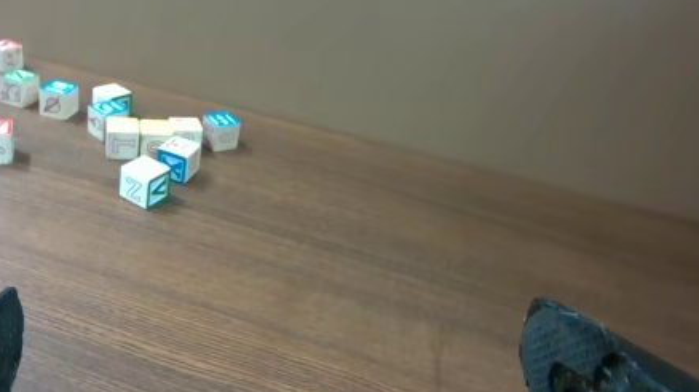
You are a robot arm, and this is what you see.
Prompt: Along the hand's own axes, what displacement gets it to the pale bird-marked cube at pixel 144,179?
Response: left 10.6 cm, down 13.8 cm and forward 29.4 cm

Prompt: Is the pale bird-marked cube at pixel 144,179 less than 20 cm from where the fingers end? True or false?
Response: false

